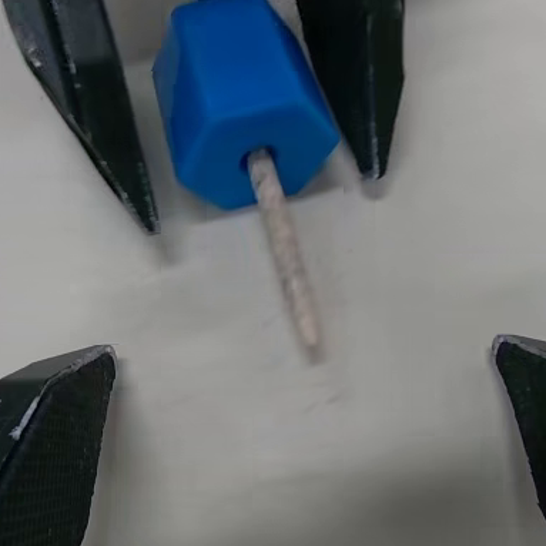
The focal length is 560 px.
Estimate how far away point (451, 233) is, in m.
0.114
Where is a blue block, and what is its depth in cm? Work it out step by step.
Location: (238, 90)
Edge pixels: (163, 118), (315, 80)
Span in the image = sqrt((315 - 163)^2 + (118 - 80)^2) = 157 px
Physical span ≈ 2.9 cm
Distance from the camera = focal length * physical span / span in the image = 560 * 2.9 / 157 = 10.3 cm
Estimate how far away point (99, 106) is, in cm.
9.4
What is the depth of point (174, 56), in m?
0.102
